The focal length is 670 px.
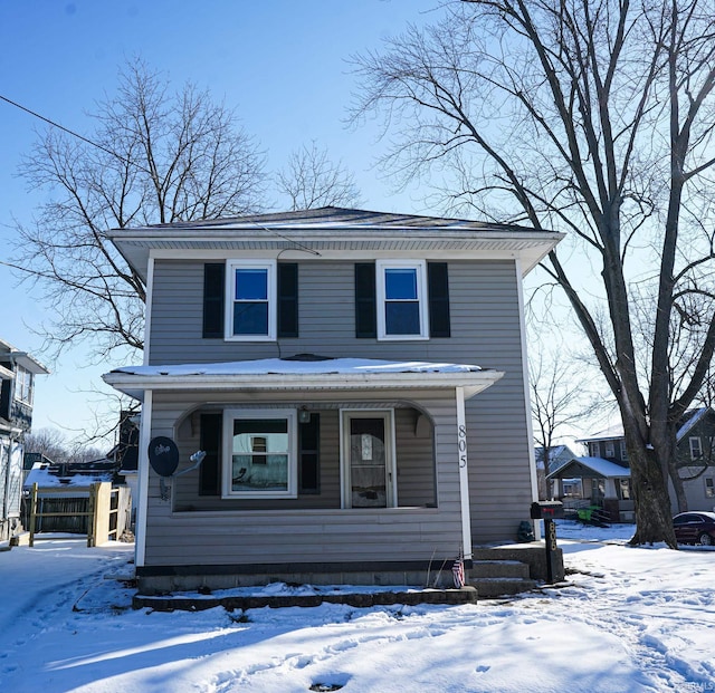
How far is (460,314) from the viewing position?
448 inches

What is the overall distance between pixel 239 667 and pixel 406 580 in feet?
11.9

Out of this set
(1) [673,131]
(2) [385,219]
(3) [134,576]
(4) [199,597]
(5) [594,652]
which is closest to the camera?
(5) [594,652]

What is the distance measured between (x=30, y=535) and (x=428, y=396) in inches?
471

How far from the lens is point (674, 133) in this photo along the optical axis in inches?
631

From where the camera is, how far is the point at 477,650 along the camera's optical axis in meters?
6.03

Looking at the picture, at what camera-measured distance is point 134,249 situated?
11.1 metres

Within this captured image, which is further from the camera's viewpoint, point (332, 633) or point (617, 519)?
point (617, 519)

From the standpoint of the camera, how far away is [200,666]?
5.66m

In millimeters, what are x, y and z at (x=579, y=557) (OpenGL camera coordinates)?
(4189, -3988, -12641)

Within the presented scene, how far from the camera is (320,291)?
11336 millimetres

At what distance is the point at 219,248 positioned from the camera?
11.1m

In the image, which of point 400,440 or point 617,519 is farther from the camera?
point 617,519

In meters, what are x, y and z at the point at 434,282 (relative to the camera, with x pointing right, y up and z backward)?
(1.31, 1.09, -11.42)

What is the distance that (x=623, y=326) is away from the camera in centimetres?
1524

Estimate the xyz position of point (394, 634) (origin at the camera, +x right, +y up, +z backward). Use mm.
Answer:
(370, -2853, -6625)

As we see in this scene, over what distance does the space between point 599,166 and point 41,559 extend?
15006mm

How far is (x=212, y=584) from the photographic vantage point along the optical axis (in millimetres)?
8789

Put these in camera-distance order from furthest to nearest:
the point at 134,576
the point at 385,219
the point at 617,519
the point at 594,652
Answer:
the point at 617,519
the point at 385,219
the point at 134,576
the point at 594,652

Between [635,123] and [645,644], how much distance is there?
13606 millimetres

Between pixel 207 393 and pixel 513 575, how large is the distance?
16.3ft

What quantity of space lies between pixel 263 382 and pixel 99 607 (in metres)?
3.44
